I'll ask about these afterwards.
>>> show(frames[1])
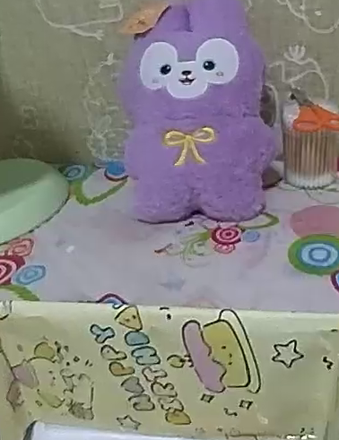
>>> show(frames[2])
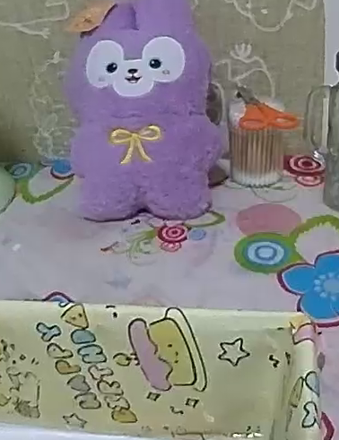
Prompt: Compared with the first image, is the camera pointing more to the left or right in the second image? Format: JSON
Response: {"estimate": "right"}

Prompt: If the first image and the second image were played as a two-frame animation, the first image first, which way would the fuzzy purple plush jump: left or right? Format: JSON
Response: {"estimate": "left"}

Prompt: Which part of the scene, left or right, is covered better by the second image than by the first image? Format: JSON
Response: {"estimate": "right"}

